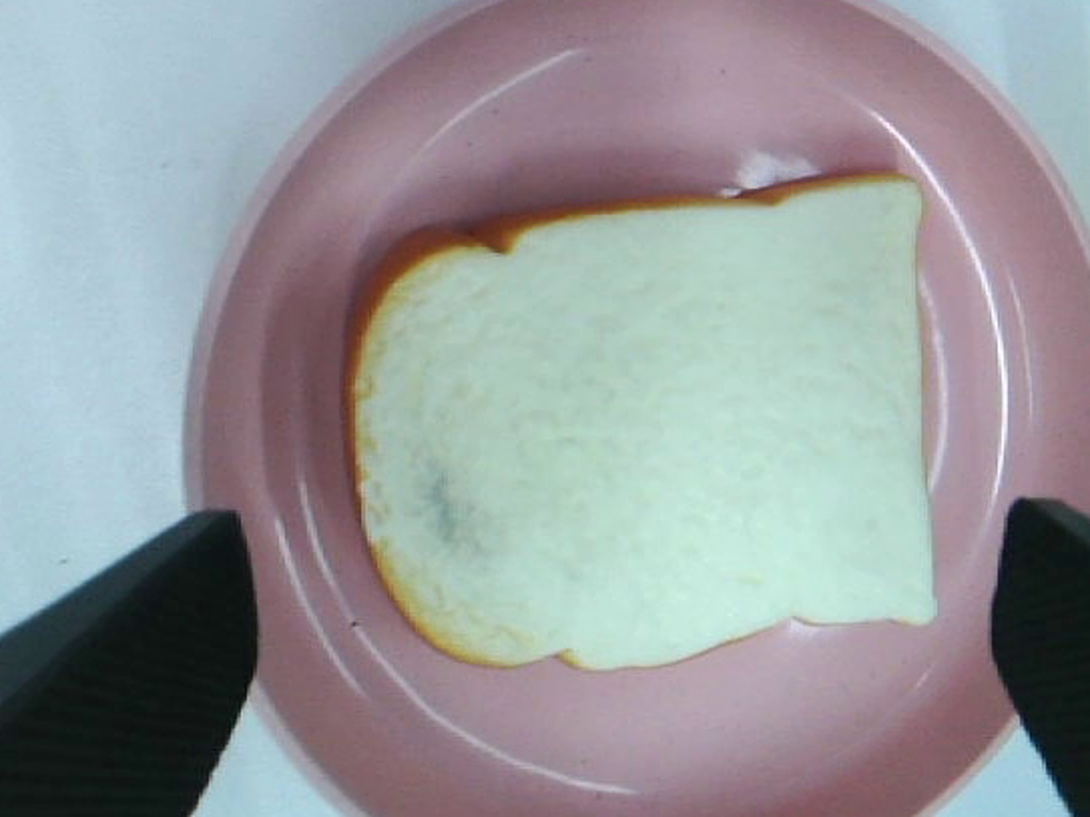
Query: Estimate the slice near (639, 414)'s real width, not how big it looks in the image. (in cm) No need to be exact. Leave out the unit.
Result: 13
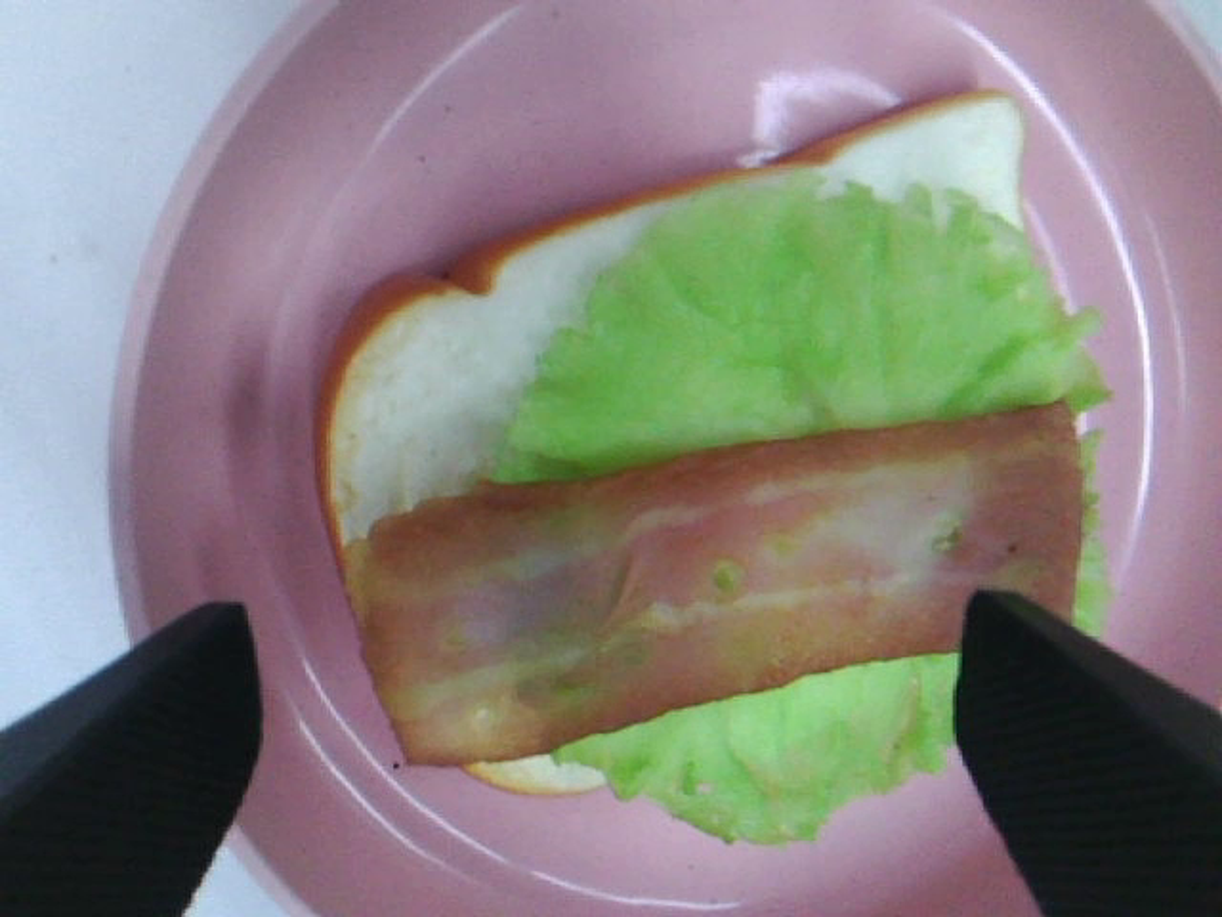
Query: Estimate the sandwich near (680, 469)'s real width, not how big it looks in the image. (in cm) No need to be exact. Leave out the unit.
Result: 14
